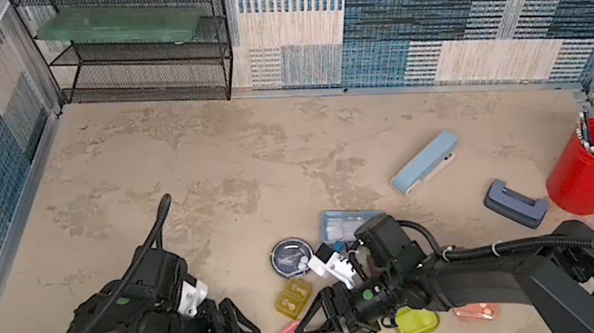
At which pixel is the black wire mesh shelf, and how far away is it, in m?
(120, 22), 0.992 m
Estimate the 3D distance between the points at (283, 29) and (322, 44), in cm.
9.1
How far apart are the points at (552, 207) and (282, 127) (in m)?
0.544
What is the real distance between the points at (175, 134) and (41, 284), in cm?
37.8
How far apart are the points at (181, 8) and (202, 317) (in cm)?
62.0
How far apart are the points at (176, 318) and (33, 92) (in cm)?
69.9
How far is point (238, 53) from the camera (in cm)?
118.9
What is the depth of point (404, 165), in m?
1.053
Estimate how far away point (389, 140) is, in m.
1.162
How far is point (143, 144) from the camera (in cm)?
115.8
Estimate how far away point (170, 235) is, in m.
1.000
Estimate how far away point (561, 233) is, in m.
0.559
